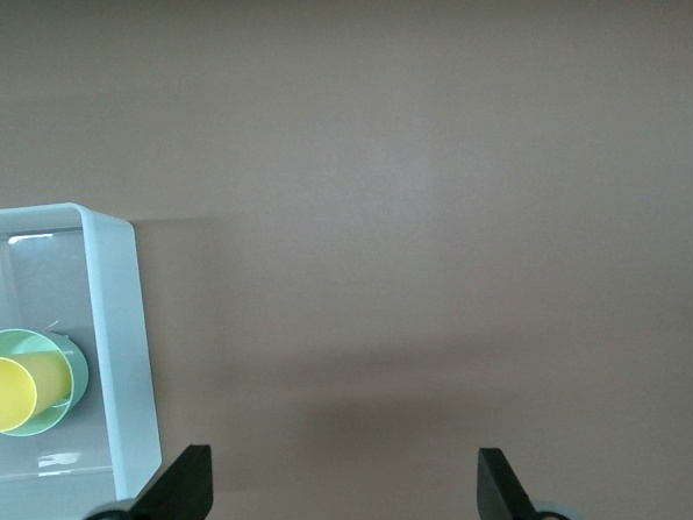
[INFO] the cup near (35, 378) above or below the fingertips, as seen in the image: above
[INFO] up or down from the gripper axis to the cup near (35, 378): down
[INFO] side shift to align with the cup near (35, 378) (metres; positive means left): 0.335
